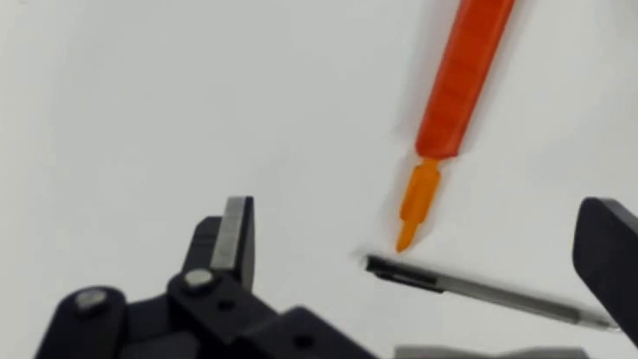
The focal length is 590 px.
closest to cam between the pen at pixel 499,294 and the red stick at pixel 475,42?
The red stick is the nearer one.
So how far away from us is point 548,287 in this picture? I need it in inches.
Around 13.2 in.
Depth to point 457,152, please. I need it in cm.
The depth is 29.3 cm.
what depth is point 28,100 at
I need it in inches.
12.2 in, roughly.
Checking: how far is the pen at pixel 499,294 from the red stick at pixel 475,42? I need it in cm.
Around 14.8 cm, point to point.
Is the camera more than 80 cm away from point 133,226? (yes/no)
no
